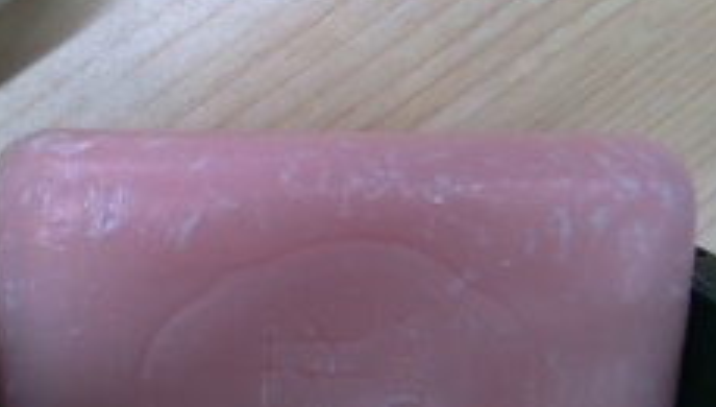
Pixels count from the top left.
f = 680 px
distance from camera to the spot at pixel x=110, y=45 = 115 mm
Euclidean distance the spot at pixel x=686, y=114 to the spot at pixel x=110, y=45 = 101 mm
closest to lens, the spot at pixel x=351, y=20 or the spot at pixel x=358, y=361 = The spot at pixel x=358, y=361
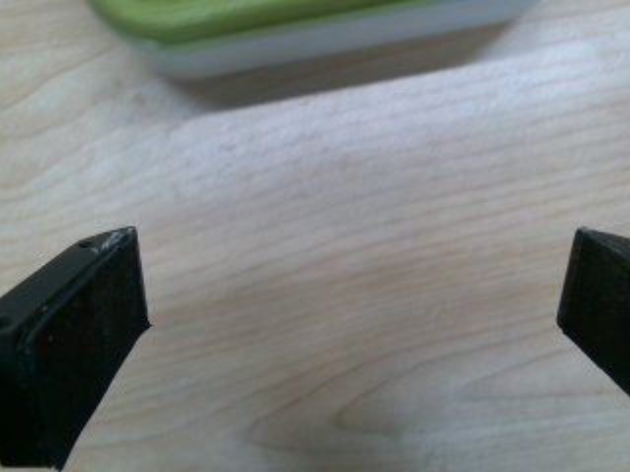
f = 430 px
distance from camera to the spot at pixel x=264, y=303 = 133 mm
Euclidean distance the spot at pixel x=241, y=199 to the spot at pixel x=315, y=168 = 25 mm
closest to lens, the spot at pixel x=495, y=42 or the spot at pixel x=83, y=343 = The spot at pixel x=83, y=343
